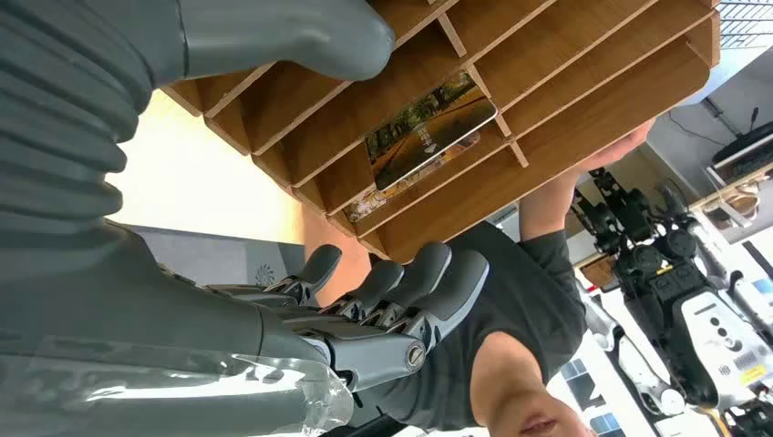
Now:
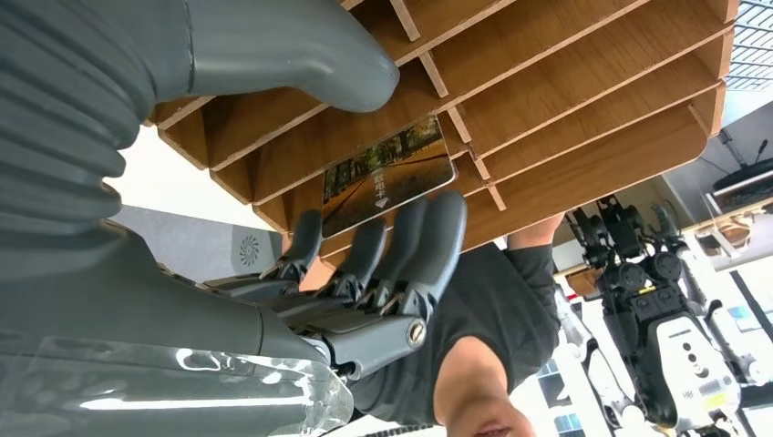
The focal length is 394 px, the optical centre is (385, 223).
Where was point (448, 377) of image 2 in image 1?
[481, 375]
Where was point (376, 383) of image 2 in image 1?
[412, 389]
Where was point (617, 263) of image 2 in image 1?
[630, 247]
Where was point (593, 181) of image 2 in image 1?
[607, 127]
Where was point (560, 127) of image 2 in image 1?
[569, 76]
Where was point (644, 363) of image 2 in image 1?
[673, 344]
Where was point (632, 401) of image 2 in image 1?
[668, 385]
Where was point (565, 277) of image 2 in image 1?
[580, 269]
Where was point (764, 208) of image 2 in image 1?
[767, 174]
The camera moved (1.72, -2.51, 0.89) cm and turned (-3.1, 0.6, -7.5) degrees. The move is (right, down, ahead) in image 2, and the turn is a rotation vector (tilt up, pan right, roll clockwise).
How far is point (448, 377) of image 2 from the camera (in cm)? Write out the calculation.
Same point in image 1: (481, 375)
Lens distortion: small
Without the rotation = (481, 375) rotated by (3.1, -0.6, 7.5) degrees = (456, 361)
Disparity in y = 361 - 377 = -16 px
Pixels from centre = 361 - 223 = 138 px
Depth = (focal length × move down - pixels from centre × move ahead) / disparity = (394 × (-2.51) - 138 × 0.89) / (-16) = (-988.94 - 122.82) / (-16) = -1111.76 / (-16) = 69.5 cm
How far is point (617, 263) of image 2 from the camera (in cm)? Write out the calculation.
Same point in image 1: (630, 247)
Lens distortion: small
Without the rotation = (630, 247) rotated by (3.1, -0.6, 7.5) degrees = (620, 257)
Disparity in y = 257 - 263 = -6 px, too small to triangulate
Estimated depth ≈ 173.0 cm
